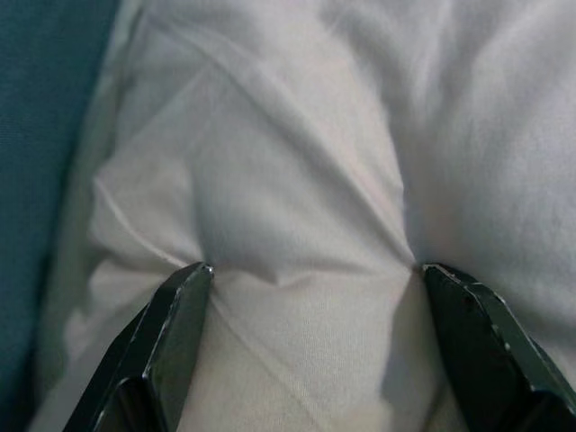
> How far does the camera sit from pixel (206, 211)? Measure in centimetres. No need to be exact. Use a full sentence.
Pixel (206, 211) appears at a camera distance of 11 centimetres.
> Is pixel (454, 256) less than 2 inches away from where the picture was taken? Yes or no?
No
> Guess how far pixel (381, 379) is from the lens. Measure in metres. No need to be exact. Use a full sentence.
Along the camera's viewing axis, pixel (381, 379) is 0.09 metres out.
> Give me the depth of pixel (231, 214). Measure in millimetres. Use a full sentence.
The distance between the lens and pixel (231, 214) is 108 millimetres.
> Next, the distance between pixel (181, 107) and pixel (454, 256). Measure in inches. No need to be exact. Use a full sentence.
Going straight from pixel (181, 107) to pixel (454, 256) covers 4 inches.
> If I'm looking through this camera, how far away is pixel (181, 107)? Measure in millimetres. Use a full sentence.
The range from the camera to pixel (181, 107) is 116 millimetres.
